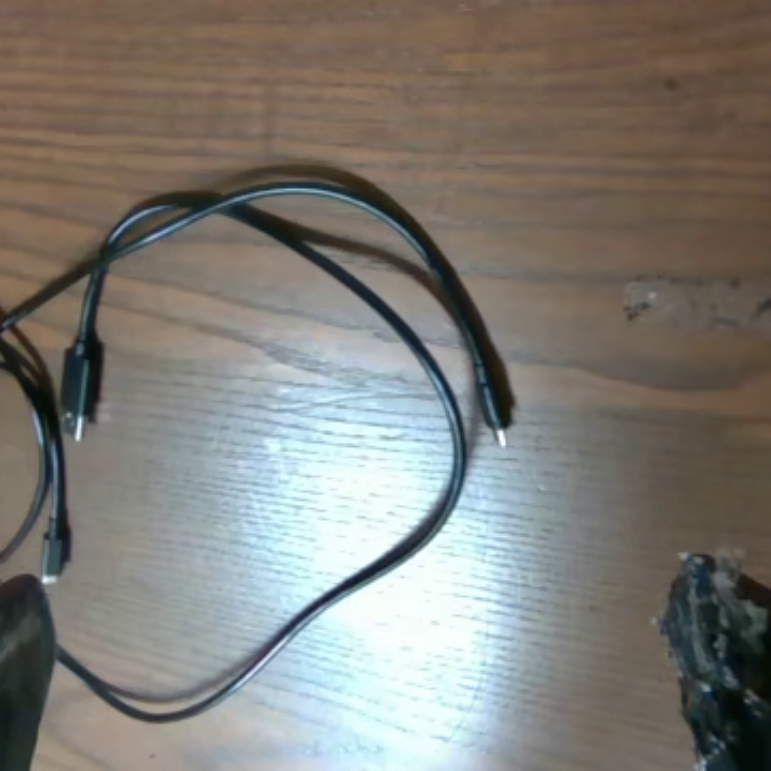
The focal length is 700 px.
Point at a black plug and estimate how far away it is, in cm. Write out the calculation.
Position in the image: (80, 392)
Edge pixels: (76, 440), (83, 341)
Apparent size = sqrt((83 - 76)^2 + (440 - 341)^2) = 99 px
Real size ≈ 4.5 cm
Distance from the camera = focal length * real size / apparent size = 700 * 4.5 / 99 = 31.8 cm
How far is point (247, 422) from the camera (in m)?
0.289
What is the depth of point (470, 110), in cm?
22.7
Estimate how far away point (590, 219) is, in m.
0.228
